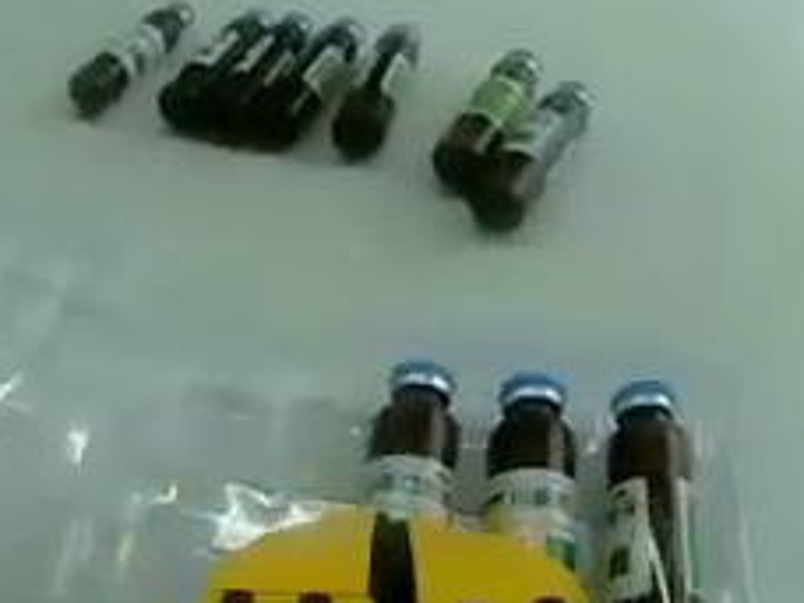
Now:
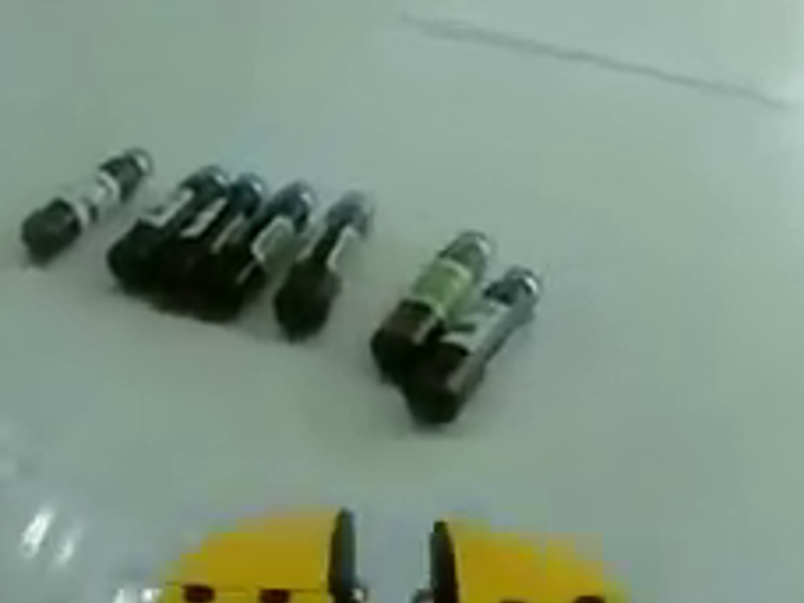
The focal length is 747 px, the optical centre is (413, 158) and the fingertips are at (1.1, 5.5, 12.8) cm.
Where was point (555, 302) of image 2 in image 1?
[603, 121]
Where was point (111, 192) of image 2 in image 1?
[155, 42]
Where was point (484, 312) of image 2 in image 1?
[541, 121]
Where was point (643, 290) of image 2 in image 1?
[687, 110]
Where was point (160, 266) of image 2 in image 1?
[212, 104]
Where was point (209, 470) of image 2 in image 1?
[279, 292]
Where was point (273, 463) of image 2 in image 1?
[340, 282]
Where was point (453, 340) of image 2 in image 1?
[513, 148]
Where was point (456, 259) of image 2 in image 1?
[508, 75]
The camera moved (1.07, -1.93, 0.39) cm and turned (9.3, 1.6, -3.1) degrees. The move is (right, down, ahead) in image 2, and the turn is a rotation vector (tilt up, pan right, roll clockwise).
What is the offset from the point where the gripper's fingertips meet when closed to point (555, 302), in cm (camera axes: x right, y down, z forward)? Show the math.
Match in image 1: (603, 121)
Lens distortion: too large to triangulate
Depth by eye: about 26.8 cm
Right of the camera: about 5.2 cm
Down from the camera: about 5.3 cm
Offset = (right, down, depth) - fingertips = (5.2, 5.3, 26.8) - (1.1, 5.5, 12.8) = (4.1, -0.2, 14.0) cm
Between the fingers? no
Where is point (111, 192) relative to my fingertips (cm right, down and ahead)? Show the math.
Match in image 1: (155, 42)
Lens distortion: too large to triangulate
Depth by eye: about 28.5 cm
Right of the camera: about -12.3 cm
Down from the camera: about 1.4 cm
Offset = (right, down, depth) - fingertips = (-12.3, 1.4, 28.5) - (1.1, 5.5, 12.8) = (-13.4, -4.1, 15.7) cm
Between the fingers? no
